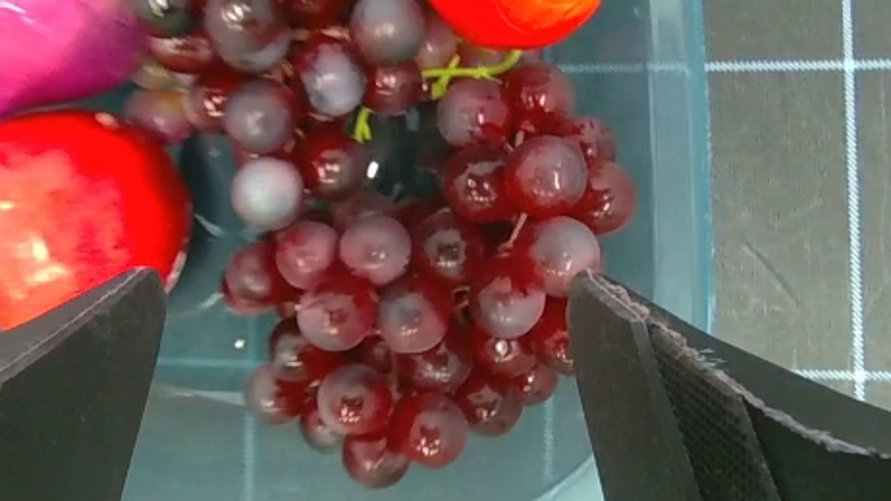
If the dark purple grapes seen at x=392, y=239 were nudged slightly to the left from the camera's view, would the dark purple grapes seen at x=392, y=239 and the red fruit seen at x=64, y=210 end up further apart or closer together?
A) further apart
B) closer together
B) closer together

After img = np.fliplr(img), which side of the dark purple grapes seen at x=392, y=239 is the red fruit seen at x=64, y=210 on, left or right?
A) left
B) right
B) right

